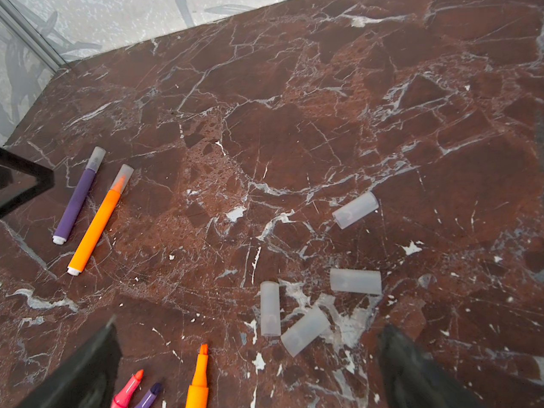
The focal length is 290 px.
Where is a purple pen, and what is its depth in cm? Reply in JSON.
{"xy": [82, 189], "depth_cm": 39.2}
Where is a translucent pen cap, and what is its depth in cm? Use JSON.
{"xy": [99, 153], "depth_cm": 42.5}
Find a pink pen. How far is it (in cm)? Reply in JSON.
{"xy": [122, 399], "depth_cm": 23.0}
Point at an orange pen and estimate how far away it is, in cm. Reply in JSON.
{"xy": [88, 244], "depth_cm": 33.2}
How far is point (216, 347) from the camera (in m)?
0.235
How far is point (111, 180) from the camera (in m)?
0.396
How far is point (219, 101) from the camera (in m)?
0.403
